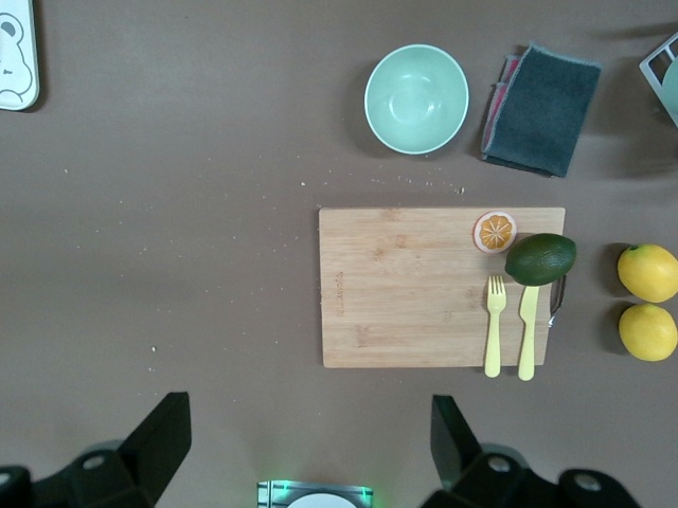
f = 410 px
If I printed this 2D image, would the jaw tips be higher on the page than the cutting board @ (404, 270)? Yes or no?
No.
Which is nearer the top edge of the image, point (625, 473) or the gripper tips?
The gripper tips.
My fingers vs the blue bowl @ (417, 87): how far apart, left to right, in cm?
Right 10.8 cm.
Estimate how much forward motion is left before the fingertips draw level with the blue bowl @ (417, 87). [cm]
36.5 cm.
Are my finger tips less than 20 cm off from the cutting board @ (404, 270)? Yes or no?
No.
